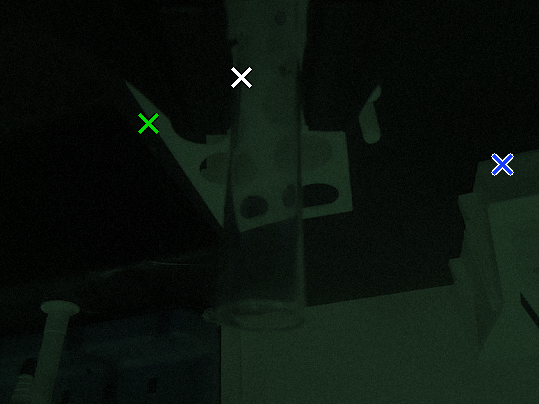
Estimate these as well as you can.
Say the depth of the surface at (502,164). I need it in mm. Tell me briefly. Close to 335mm.
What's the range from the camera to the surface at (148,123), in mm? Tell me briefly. That's 283mm.
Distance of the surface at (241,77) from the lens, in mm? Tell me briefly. The camera is 108mm from the surface at (241,77).
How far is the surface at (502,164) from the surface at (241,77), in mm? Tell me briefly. It comes to 298mm.
